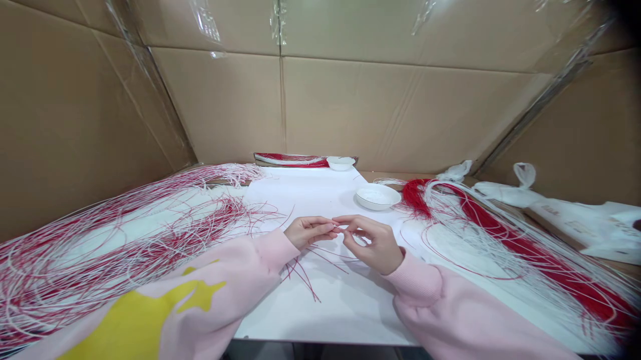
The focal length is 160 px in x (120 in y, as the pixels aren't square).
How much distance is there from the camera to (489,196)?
0.502 m

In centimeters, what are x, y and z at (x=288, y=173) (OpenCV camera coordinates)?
(-9.5, -3.0, 59.6)

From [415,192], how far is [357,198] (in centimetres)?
20.4

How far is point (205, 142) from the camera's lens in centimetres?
58.6

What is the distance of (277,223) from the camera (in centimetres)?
35.6

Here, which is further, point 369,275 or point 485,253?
point 485,253

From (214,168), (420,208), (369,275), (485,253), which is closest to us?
(369,275)

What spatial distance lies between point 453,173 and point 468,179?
0.144 m

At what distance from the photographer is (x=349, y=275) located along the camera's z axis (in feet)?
0.827

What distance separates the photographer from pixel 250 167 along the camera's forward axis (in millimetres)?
554

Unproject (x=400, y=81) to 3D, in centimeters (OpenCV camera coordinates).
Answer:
(25.2, -37.9, 45.7)

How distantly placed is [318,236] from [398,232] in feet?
0.649

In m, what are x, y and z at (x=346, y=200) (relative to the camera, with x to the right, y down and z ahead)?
(0.095, 0.083, 0.456)

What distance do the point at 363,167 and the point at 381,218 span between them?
33.6cm

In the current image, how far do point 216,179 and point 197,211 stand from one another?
6.57 inches

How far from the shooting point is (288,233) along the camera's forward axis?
0.818 feet

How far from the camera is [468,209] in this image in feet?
1.456

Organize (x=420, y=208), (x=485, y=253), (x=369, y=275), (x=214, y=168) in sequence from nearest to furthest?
(x=369, y=275)
(x=485, y=253)
(x=420, y=208)
(x=214, y=168)

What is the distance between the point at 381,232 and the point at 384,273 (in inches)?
2.60

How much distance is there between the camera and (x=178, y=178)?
49.4 centimetres

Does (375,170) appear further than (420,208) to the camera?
Yes

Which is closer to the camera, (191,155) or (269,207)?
(269,207)

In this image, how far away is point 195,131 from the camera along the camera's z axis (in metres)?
0.563
